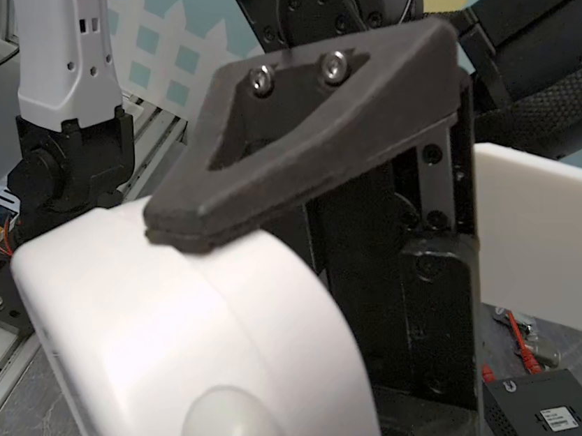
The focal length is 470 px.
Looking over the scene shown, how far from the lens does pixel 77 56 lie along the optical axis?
1.035ft

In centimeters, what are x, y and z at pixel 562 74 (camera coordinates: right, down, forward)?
(10.1, -5.0, 19.3)

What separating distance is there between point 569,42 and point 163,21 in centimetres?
56.1

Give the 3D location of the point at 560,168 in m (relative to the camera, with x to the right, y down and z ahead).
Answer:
(0.071, -0.012, 0.135)

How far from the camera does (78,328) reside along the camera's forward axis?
0.066 m

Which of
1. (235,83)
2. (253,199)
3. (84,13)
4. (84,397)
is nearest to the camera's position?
(84,397)

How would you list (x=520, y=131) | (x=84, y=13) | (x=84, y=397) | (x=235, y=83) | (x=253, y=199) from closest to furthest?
(x=84, y=397) → (x=253, y=199) → (x=235, y=83) → (x=520, y=131) → (x=84, y=13)

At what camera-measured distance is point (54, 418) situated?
1.094 feet

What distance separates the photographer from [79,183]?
34.5 centimetres

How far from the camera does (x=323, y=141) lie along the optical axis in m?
0.094

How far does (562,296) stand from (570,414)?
0.523m

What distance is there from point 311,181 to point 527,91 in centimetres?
14.4

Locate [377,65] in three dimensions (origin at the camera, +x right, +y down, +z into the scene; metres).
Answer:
(0.019, -0.032, 0.112)

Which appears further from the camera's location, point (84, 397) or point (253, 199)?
point (253, 199)

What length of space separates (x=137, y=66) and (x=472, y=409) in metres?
0.643

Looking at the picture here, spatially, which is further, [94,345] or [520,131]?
[520,131]

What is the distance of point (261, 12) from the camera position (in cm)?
22.4

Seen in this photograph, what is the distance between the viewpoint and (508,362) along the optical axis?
2.057 ft

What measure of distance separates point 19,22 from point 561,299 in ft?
1.127

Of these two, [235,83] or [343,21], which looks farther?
[343,21]

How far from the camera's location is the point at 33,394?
339 mm

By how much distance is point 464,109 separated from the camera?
0.139 meters
